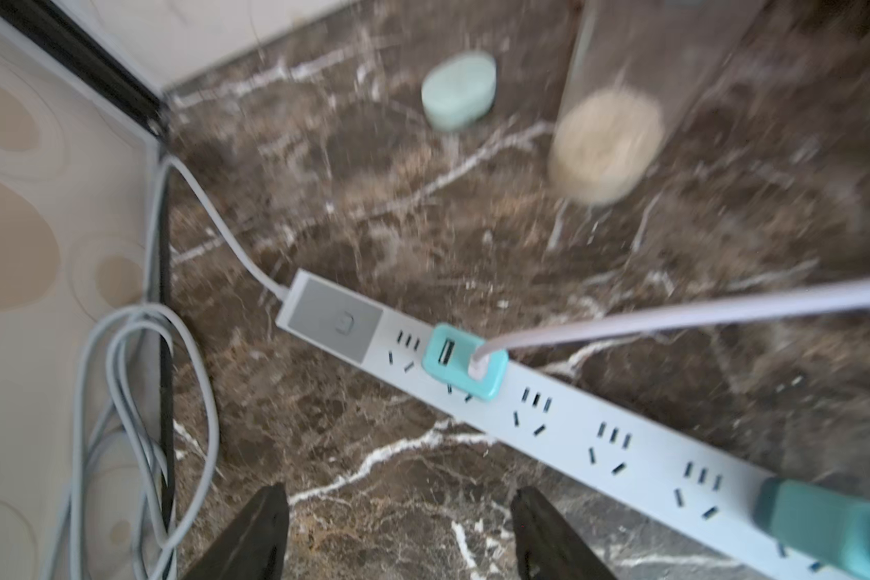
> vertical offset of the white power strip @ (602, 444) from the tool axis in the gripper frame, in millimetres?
It's 58mm down in the gripper's frame.
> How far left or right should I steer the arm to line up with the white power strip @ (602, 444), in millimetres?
Around 112mm to the right.
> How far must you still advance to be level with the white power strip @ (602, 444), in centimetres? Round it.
7cm from the fingertips.
